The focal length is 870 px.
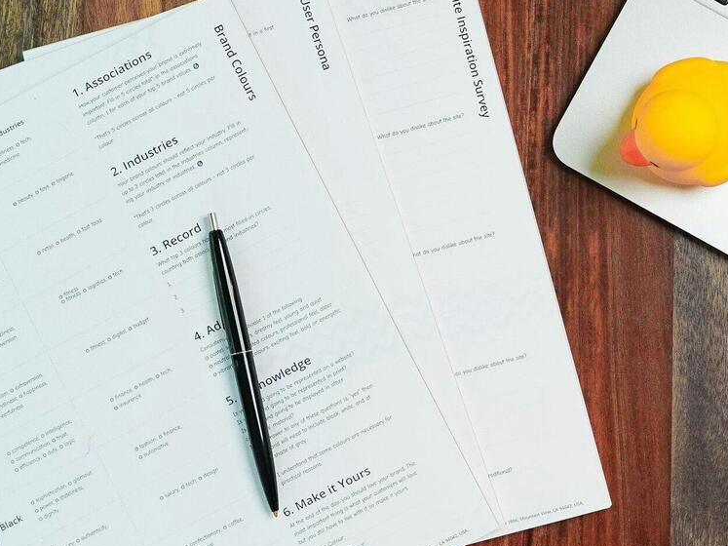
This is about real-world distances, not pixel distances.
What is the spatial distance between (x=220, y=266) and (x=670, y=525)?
0.32 m

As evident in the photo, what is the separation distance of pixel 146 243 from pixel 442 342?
0.19m

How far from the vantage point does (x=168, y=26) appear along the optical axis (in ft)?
1.72

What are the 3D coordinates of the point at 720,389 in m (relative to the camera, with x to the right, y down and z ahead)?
(0.22, 0.07, 0.53)

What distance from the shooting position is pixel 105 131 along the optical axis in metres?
0.52

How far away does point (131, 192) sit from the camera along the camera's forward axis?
521 millimetres

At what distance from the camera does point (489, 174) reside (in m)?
0.53

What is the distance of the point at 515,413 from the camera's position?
53 centimetres

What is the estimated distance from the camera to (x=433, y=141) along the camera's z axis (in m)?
0.53

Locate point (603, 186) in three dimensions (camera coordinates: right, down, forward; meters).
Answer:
(0.15, -0.05, 0.53)

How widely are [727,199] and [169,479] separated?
14.6 inches

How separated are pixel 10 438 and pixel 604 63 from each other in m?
0.42

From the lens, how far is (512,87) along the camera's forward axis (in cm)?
53

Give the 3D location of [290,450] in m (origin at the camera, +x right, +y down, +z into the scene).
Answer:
(-0.04, 0.11, 0.52)

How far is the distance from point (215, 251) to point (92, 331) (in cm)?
9

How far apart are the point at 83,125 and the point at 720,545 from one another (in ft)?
1.52

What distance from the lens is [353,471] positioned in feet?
1.71

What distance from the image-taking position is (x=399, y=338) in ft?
1.71
